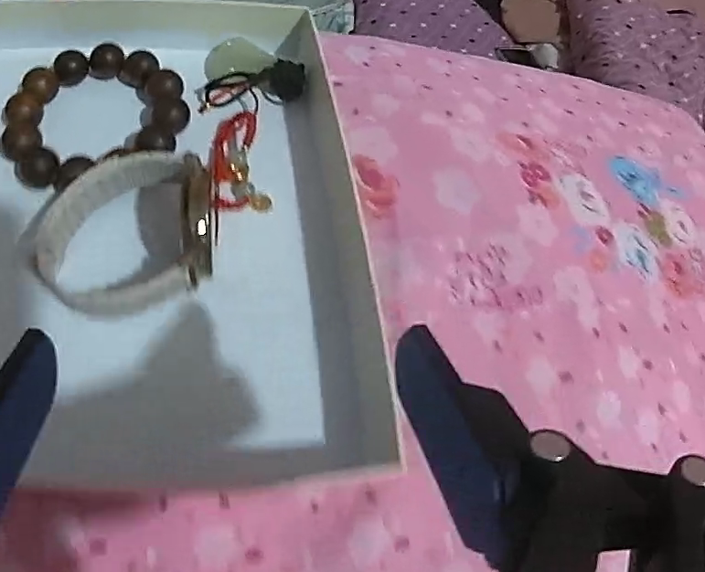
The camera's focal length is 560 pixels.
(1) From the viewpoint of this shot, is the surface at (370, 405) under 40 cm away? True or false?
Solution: True.
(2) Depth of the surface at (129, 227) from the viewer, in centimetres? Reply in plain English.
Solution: Relative to the camera, the surface at (129, 227) sits at a depth of 22.4 cm.
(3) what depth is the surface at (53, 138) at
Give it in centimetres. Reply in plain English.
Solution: The surface at (53, 138) has a depth from the camera of 23.3 cm.
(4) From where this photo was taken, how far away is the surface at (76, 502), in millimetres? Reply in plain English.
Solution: The distance between the lens and the surface at (76, 502) is 169 mm.
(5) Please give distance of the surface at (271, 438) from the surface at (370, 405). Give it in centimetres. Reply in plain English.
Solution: The distance separating the surface at (271, 438) and the surface at (370, 405) is roughly 3.8 cm.
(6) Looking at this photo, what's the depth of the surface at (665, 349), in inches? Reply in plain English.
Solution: The distance from the camera to the surface at (665, 349) is 10.3 in.
